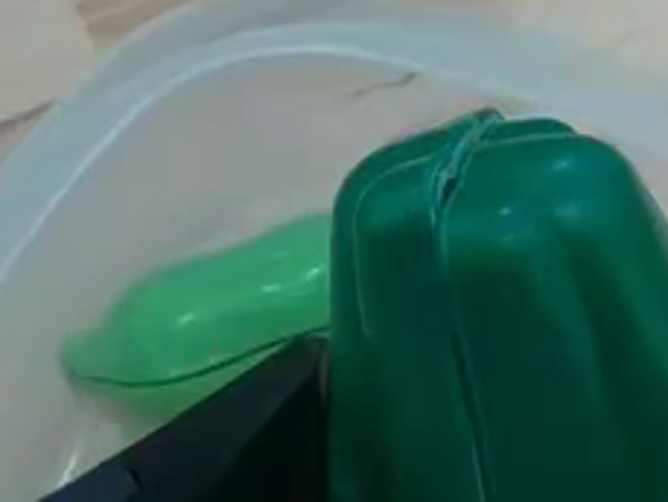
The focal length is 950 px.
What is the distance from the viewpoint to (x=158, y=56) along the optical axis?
0.736ft

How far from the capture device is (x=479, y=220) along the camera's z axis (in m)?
0.081

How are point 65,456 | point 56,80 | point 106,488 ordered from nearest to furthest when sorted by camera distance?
point 106,488 < point 65,456 < point 56,80

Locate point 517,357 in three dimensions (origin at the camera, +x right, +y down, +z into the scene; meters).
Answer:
(0.016, 0.009, 0.082)

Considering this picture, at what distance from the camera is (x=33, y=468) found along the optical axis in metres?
0.182

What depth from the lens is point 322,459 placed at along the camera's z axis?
9.7cm

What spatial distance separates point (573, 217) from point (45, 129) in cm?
15.9

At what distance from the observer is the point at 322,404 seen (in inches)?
3.80

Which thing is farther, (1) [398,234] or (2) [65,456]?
(2) [65,456]

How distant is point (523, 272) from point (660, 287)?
0.52 inches

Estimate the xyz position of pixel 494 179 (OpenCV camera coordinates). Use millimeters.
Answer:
(14, -6, 83)

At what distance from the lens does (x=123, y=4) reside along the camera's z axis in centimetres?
23.0

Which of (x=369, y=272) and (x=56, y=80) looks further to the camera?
(x=56, y=80)

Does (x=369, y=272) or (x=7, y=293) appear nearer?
(x=369, y=272)

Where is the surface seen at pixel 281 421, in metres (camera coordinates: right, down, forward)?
(-0.004, 0.015, 0.086)

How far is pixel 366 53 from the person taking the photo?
0.752 feet

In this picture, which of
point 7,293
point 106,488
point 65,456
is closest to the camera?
point 106,488

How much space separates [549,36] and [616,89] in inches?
0.86

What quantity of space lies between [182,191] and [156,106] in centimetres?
2.7

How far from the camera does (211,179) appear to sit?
0.205 meters

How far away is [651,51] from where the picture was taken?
0.236 metres
